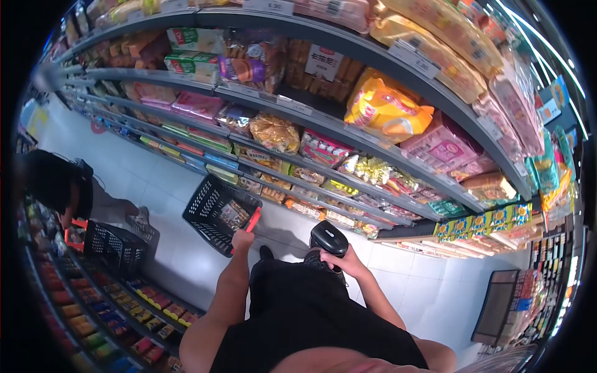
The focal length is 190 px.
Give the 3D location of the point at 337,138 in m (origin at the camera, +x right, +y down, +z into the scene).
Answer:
(0.099, -0.136, 0.565)

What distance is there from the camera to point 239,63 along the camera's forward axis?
14.97 inches

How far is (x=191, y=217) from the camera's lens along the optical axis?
113.8cm

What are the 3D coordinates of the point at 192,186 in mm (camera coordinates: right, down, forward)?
(-1015, 34, 1526)

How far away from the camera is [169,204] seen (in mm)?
1468

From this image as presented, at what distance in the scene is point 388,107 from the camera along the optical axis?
34.3 cm

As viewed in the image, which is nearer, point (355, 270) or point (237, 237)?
point (355, 270)

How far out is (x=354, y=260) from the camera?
460mm

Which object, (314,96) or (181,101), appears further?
(181,101)

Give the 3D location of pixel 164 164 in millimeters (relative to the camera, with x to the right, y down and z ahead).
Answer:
(-1396, -182, 1515)

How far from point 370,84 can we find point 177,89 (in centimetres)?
81.2

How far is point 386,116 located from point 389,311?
0.509 m

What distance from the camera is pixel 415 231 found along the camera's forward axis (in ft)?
3.662

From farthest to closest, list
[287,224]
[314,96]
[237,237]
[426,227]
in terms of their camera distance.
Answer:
1. [287,224]
2. [426,227]
3. [237,237]
4. [314,96]

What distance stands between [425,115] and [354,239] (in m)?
1.537

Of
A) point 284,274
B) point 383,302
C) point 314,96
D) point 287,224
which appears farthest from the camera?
point 287,224

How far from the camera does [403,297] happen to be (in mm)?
1636

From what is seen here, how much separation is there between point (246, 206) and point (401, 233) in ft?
3.937

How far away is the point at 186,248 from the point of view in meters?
1.489

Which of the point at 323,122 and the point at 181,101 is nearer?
the point at 323,122

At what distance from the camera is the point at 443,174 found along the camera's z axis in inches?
20.82

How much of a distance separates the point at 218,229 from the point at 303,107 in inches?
51.60

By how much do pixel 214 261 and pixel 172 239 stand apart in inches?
19.05
